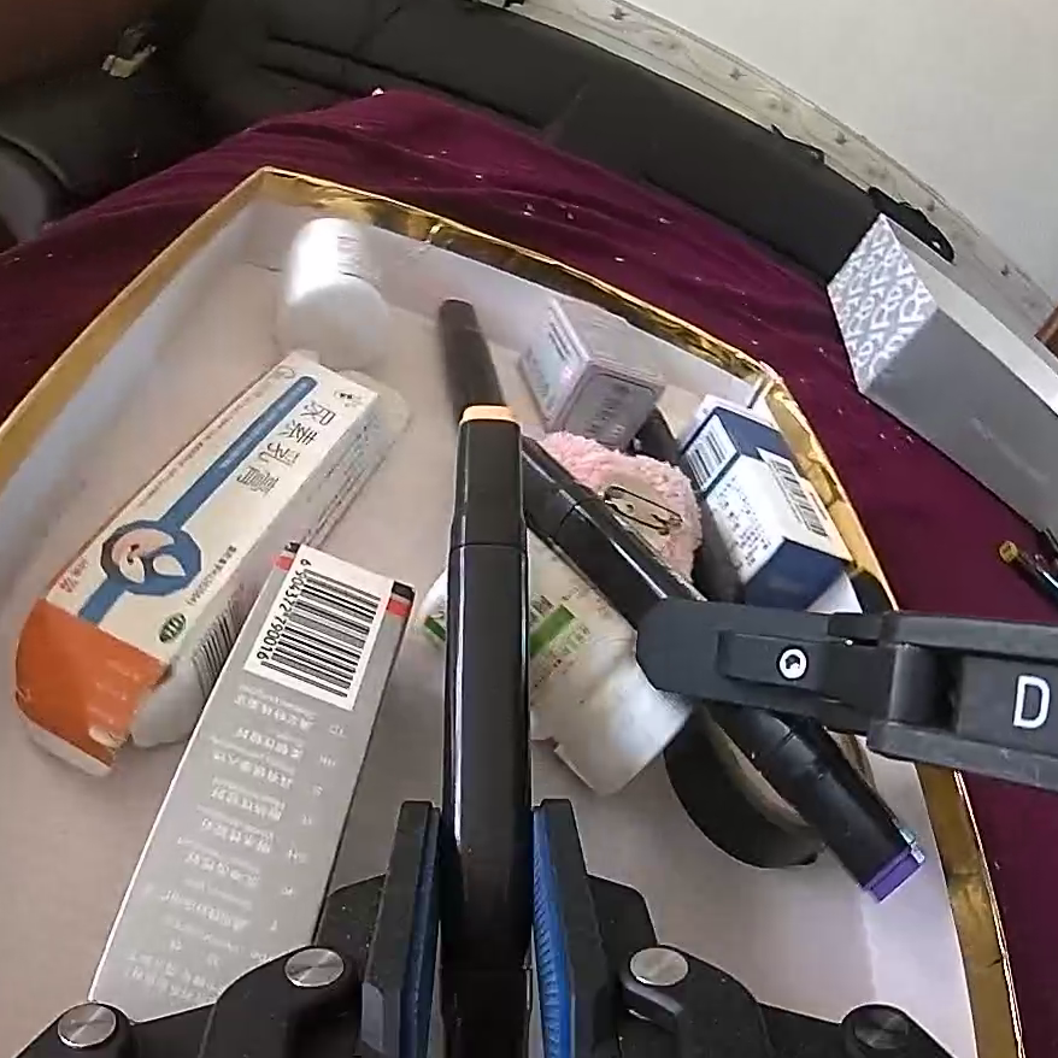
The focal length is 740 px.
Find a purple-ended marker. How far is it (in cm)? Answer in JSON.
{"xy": [835, 801], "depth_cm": 12.6}
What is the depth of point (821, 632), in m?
0.11
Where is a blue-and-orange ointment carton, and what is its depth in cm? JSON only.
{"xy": [209, 536], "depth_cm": 13.8}
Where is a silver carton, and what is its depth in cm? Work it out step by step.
Location: (257, 765)
Endpoints: (178, 764), (344, 828)
Size in the image = √((344 - 178)² + (828 - 764)²) = 178 px
Physical size ≈ 2.6 cm
Depth = focal length × physical size / size in the image = 740 × 2.6 / 178 = 10.8 cm
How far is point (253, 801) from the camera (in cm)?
10.2
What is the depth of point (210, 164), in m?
0.29
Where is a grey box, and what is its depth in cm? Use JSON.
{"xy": [980, 392], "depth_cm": 43.1}
